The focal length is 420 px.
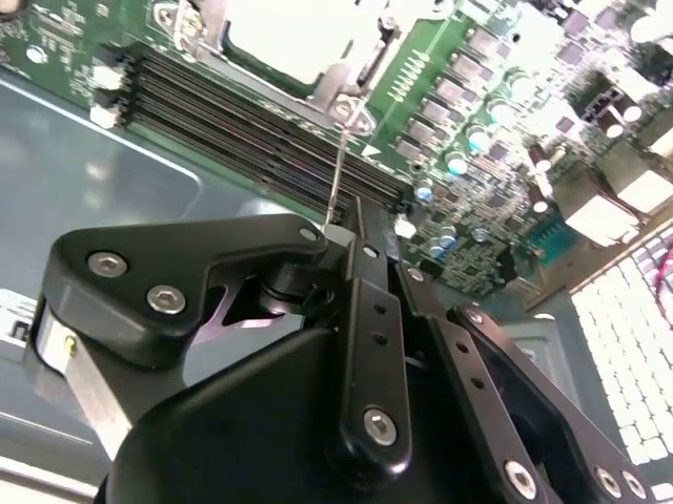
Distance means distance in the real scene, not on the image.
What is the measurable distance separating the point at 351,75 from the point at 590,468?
0.151 m

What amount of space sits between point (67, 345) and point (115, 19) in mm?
161

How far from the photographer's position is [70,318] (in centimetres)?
6.8

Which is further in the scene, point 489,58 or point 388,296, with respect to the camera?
point 489,58

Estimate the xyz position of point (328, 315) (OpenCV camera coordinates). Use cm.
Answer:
(-0.1, 1.6, 10.0)

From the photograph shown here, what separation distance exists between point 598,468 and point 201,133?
19.5 cm

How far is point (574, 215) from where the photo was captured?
17.1cm

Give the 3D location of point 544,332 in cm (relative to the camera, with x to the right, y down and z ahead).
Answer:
(9.3, 3.7, 18.4)

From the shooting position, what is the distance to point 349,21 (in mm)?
155

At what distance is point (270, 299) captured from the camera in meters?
0.108

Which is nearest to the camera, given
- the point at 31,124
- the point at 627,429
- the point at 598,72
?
the point at 627,429

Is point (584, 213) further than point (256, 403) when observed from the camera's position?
Yes

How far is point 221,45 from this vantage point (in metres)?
0.168

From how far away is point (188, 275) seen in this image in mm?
78

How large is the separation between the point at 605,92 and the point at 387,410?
15.4cm

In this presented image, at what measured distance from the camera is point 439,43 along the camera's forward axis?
162 millimetres

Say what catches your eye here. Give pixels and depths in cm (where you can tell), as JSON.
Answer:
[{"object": "thin wire lever", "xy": [339, 167]}, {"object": "cpu", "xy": [299, 38], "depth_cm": 16.1}]

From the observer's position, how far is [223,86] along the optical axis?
0.185 m
